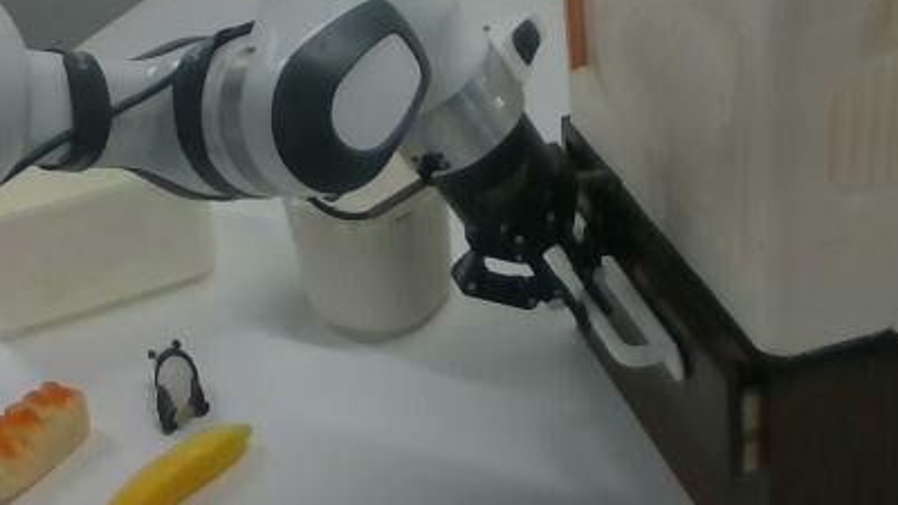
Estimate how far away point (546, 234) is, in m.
0.902
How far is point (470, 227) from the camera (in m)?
0.880
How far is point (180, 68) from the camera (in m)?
0.784
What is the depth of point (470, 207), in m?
0.858
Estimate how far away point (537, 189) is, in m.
0.856
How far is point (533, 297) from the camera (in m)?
0.922
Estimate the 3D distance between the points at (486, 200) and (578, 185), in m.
0.076
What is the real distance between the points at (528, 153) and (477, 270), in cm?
10.0
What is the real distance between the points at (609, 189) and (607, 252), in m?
0.047
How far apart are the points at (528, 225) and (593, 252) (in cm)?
5.8
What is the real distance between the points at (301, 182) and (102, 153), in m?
0.120
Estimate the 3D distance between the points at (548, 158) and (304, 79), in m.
0.211
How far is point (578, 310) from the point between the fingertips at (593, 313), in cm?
2.4
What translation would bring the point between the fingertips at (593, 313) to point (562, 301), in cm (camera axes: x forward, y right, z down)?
-2.1, -2.5, -0.9
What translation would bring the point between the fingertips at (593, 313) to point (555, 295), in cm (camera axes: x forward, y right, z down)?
-3.2, -3.1, -1.4
